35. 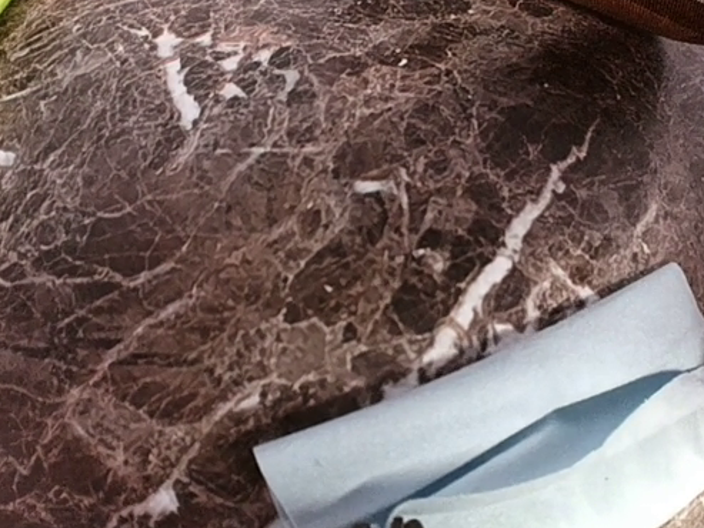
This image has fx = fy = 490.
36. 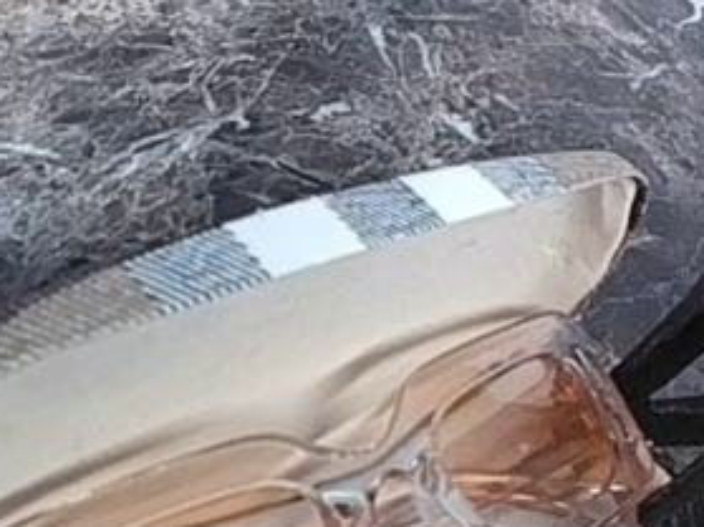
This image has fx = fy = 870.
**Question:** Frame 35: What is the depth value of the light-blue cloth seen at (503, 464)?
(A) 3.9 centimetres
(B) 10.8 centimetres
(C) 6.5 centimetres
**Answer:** (B)

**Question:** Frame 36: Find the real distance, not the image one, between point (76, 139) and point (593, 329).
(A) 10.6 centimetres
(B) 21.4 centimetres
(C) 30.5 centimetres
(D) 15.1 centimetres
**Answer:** (D)

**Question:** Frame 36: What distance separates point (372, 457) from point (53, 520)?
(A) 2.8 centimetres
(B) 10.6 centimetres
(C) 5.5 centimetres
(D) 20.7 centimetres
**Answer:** (C)

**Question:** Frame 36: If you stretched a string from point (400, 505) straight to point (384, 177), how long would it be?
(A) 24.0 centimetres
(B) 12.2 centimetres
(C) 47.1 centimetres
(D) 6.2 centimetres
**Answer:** (B)

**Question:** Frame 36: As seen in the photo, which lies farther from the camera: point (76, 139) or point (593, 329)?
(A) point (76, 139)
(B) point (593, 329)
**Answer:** (B)

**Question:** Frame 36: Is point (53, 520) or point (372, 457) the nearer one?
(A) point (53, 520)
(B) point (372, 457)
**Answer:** (A)

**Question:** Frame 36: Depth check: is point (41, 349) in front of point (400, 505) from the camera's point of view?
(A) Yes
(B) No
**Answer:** (A)

